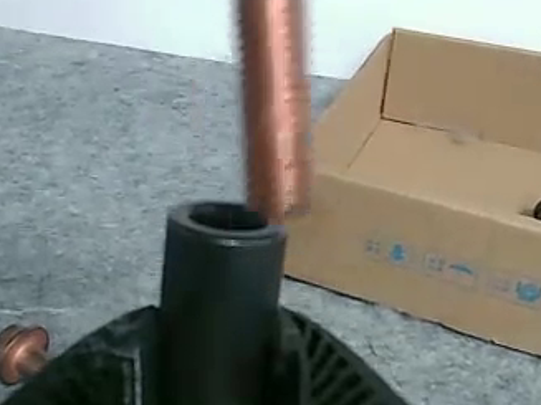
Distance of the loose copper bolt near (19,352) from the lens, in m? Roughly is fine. 0.24m
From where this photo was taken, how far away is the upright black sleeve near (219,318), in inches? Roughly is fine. 5in
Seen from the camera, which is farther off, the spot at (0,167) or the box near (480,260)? the spot at (0,167)
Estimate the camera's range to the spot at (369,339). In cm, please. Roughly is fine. 27cm
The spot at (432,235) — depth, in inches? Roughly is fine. 10in
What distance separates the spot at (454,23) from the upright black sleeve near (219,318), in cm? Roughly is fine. 35cm
